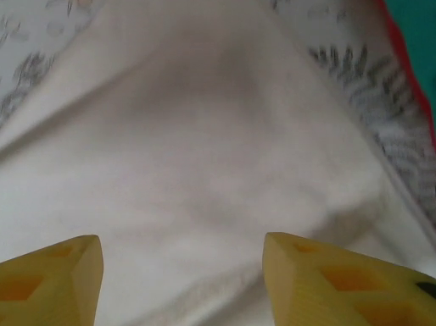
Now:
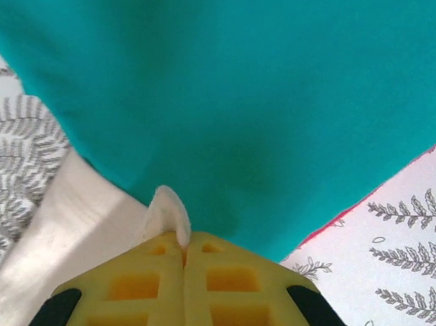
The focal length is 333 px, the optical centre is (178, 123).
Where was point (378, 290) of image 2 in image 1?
out of view
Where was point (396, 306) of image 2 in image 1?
out of view
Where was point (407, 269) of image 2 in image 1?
out of view
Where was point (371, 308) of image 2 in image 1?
out of view
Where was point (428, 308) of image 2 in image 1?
out of view
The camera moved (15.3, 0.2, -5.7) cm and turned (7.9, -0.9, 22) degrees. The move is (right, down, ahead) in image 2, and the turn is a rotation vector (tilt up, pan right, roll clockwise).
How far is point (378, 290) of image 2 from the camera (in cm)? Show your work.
Match in image 1: out of view, so can't triangulate
Depth by eye ≈ 14.6 cm
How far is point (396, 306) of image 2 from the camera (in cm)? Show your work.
Match in image 1: out of view, so can't triangulate
Depth by eye ≈ 14.4 cm
